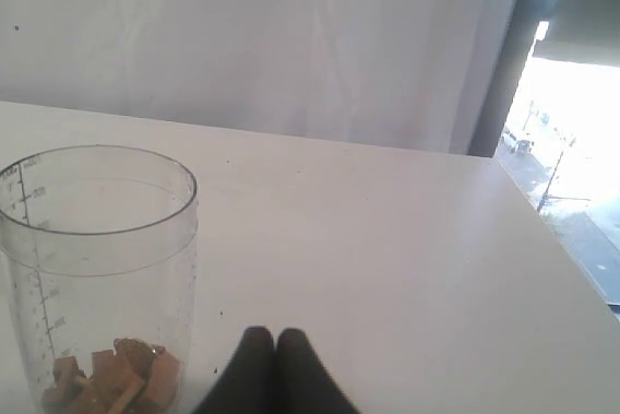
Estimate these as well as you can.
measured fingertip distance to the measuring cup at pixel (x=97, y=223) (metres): 0.173
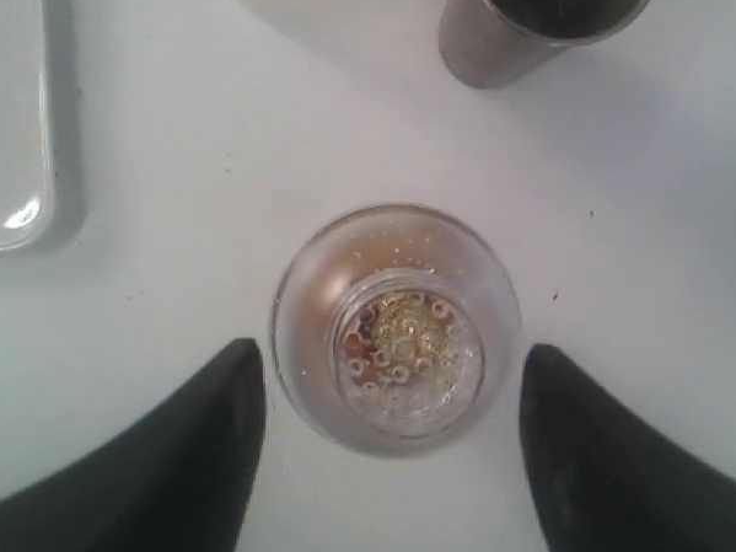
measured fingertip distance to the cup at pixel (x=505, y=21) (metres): 0.183
